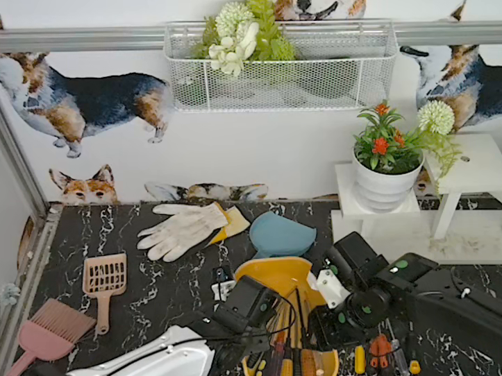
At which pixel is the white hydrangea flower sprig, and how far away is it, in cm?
(432, 139), 91.7 cm
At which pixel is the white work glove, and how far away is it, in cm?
(167, 239), 113.9 cm
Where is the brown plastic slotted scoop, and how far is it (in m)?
(103, 277), 1.105 m
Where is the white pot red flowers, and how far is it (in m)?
(378, 191), 0.946 m
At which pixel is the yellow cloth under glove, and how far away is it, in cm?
(235, 221), 119.3 cm
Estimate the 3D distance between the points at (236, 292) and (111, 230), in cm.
59.0
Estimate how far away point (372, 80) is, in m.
1.014
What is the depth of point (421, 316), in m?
0.605
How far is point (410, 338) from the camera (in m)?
0.989
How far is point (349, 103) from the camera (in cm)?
92.5
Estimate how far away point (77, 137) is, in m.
1.132
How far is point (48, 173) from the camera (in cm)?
120.6
